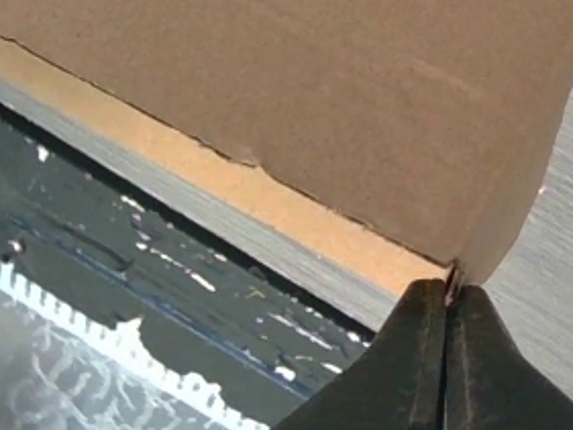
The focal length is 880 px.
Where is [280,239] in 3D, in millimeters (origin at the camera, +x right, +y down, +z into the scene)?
(-1, 12, 461)

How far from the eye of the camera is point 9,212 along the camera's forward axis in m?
0.551

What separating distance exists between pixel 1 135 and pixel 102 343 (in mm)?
141

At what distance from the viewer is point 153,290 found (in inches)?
20.85

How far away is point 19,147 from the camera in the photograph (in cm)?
51.9

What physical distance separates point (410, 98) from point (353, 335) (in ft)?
1.158

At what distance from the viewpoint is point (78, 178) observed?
0.509 metres

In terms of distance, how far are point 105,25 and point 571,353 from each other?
0.331 m

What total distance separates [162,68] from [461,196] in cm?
4.8

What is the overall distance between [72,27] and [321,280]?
0.335m

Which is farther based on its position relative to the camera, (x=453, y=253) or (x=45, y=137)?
(x=45, y=137)

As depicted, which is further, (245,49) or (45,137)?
(45,137)

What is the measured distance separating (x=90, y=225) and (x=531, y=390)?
1.486 feet

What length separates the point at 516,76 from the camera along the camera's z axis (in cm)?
13.4

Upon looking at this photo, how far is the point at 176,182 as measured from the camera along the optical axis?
476 mm

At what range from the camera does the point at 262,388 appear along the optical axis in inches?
20.76

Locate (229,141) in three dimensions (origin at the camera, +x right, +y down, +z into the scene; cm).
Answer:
(-0.8, -1.1, 13.0)

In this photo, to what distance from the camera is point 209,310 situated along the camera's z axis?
51.6 cm

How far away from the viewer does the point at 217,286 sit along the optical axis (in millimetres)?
502

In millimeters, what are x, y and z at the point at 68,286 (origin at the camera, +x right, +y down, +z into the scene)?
(-126, 42, 560)

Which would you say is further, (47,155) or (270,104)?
(47,155)
